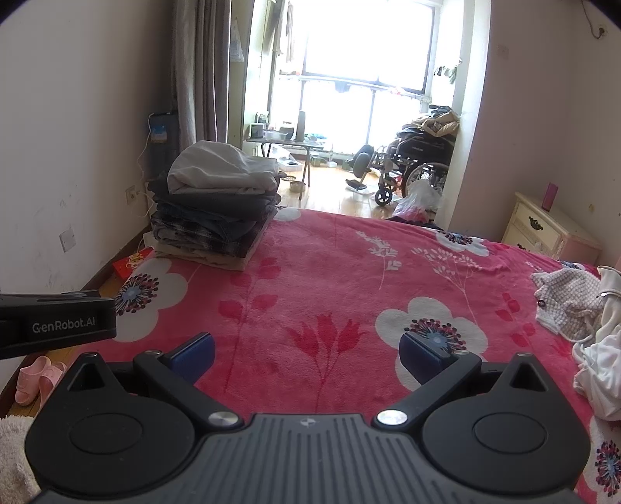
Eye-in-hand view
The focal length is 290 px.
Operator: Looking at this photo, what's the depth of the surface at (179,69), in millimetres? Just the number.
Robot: 1131
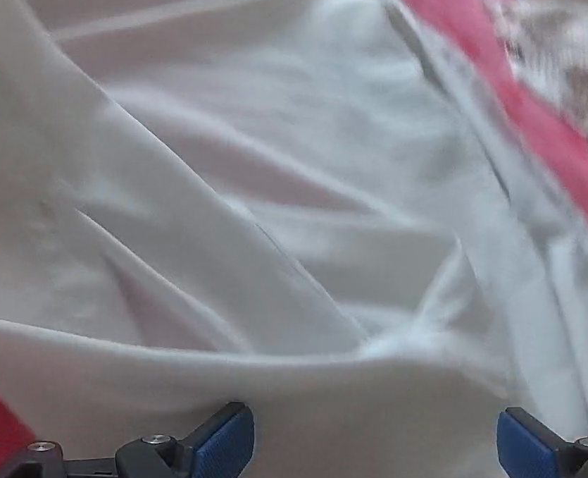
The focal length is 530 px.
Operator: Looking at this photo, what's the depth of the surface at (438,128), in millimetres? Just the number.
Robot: 329
